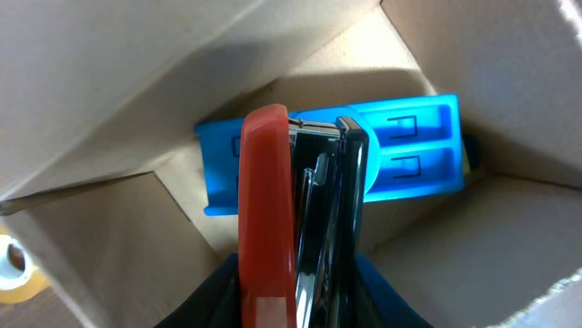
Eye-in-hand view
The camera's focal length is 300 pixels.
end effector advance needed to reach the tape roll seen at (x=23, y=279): 2.6 in
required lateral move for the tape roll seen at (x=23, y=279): Left
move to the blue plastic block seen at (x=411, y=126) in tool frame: Right by 2.4 in, then up by 0.9 in, then forward by 3.0 in
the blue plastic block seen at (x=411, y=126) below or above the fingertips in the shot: Above
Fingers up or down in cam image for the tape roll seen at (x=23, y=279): Down
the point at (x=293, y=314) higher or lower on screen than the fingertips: Lower
